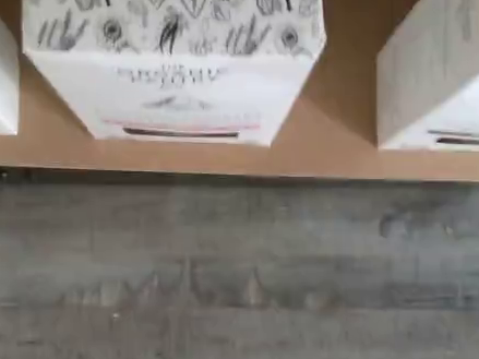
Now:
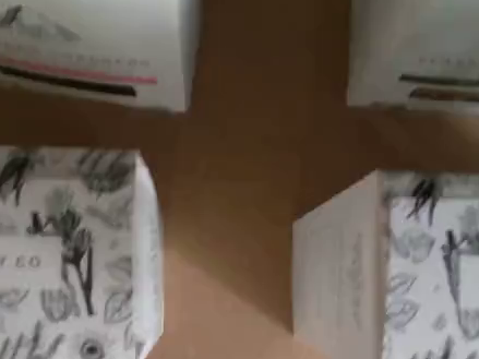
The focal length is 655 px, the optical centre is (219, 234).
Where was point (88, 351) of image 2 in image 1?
[287, 38]
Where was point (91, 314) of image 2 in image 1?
[289, 10]
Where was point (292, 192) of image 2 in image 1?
[377, 30]
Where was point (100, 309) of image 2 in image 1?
[296, 6]
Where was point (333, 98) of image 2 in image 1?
out of view
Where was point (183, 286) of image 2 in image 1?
hidden
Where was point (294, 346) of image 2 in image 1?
[379, 155]
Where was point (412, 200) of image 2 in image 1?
out of view
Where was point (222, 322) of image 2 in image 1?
[318, 137]
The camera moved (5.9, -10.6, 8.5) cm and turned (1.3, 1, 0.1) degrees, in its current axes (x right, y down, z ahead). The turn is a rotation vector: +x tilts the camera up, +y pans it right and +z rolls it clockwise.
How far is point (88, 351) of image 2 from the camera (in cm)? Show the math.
Match in image 1: (287, 38)
Lens distortion: small
With the camera's turn undone = (287, 38) rotated by (-1.3, -1, -0.1) degrees = (275, 54)
Parallax in y = 54 − 351 = -297 px
Pixels from centre = 54 − 234 = -180 px
Depth = (focal length × move down − pixels from centre × move ahead) / parallax = (655 × (-10.6) − (-180) × 8.5) / (-297) = (-6943 − (-1530)) / (-297) = -5413 / (-297) = 18.2 cm
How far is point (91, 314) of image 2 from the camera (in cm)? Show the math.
Match in image 1: (289, 10)
Lens distortion: small
With the camera's turn undone = (289, 10) rotated by (-1.3, -1, -0.1) degrees = (277, 27)
Parallax in y = 27 − 314 = -287 px
Pixels from centre = 27 − 234 = -207 px
Depth = (focal length × move down − pixels from centre × move ahead) / parallax = (655 × (-10.6) − (-207) × 8.5) / (-287) = (-6943 − (-1759.5)) / (-287) = -5183.5 / (-287) = 18.1 cm
